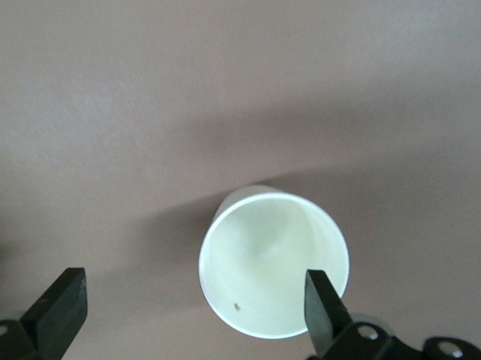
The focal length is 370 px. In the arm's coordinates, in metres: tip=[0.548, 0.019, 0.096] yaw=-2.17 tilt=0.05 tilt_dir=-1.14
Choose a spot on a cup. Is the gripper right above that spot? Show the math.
Cup: pixel (267, 235)
Where the gripper would land: (197, 263)
Offset right in the picture ≈ 0.047 m
Offset up in the picture ≈ -0.004 m
Picture right, in the arm's axes = (cos(yaw), sin(yaw)) = (cos(-2.17), sin(-2.17)) = (-0.564, -0.826)
Picture up, in the arm's axes = (-sin(yaw), cos(yaw)) = (0.826, -0.564)
Move = offset right × picture right + offset up × picture up = 0.047 × (-0.564, -0.826) + (-0.004) × (0.826, -0.564) = (-0.030, -0.037) m
Target = tip + move = (0.548, 0.019) + (-0.030, -0.037) = (0.518, -0.018) m
Length of the move = √((-0.030)² + (-0.037)²) = 0.048 m
Lined up (within 0.02 m)? 0.048 ≥ 0.02, so no
